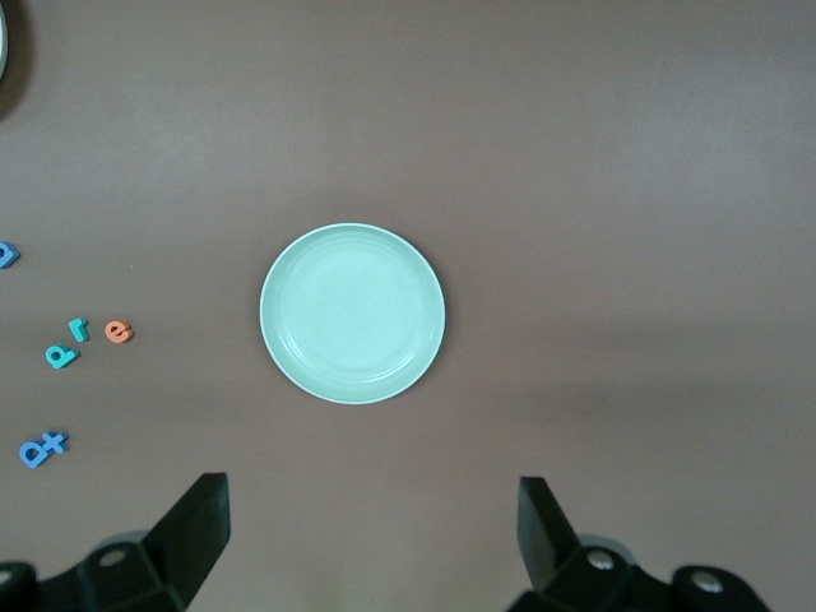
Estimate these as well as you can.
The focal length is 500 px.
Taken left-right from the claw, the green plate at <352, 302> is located 5.0 centimetres left.
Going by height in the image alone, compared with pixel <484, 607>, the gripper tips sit higher.
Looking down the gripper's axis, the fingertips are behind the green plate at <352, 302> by 38.7 centimetres.
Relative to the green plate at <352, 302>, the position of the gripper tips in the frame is lower.
